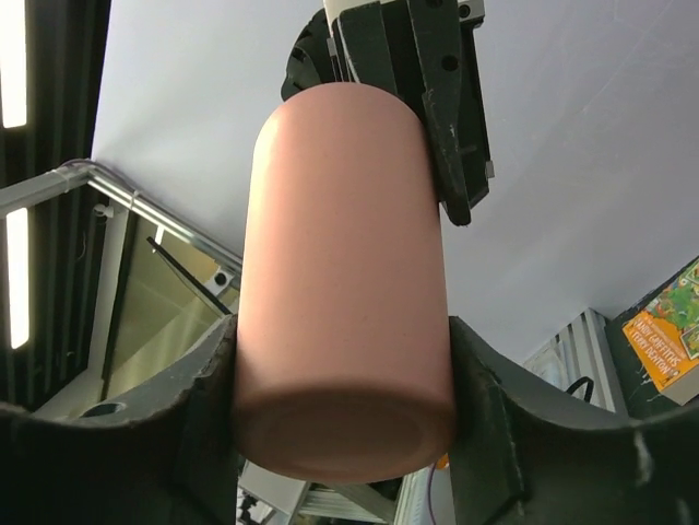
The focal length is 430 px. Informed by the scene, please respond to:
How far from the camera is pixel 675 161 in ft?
1.803

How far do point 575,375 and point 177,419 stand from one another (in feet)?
2.219

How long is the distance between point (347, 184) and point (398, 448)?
0.076 metres

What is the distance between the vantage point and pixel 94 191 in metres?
2.686

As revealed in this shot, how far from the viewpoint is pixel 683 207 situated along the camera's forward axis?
573 millimetres

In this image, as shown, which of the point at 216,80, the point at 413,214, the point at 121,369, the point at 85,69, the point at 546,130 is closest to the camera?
the point at 413,214

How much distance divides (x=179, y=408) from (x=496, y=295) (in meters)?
0.719

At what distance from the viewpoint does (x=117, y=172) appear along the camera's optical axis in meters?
0.848

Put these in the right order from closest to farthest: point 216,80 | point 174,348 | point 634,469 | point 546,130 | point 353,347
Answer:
point 634,469, point 353,347, point 546,130, point 216,80, point 174,348

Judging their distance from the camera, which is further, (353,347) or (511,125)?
(511,125)

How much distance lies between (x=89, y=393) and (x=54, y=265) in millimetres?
1613

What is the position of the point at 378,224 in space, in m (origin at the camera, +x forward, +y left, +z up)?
(0.122, -0.007, 0.012)

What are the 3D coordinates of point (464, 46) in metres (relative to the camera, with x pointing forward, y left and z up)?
(0.206, -0.054, 0.107)

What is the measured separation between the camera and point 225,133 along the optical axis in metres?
0.730

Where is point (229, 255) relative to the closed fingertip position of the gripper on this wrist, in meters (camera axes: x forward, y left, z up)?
(0.697, 0.243, 0.043)

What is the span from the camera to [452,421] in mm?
73

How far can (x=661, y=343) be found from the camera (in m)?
0.472

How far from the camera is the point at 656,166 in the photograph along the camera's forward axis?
559 mm

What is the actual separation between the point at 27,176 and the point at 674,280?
2.628 m

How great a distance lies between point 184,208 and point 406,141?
779mm

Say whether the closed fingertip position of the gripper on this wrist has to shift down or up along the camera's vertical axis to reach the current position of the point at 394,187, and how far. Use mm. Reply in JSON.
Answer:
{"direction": "up", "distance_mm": 44}

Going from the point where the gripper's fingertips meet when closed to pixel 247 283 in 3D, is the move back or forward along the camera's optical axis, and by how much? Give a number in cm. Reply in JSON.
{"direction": "back", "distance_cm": 2.5}

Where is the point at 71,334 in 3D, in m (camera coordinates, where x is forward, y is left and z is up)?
(3.360, 2.240, -0.531)

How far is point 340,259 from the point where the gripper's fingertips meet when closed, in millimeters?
43

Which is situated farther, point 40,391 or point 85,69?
point 40,391

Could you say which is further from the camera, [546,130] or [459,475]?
[546,130]

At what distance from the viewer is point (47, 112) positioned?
80.29 inches
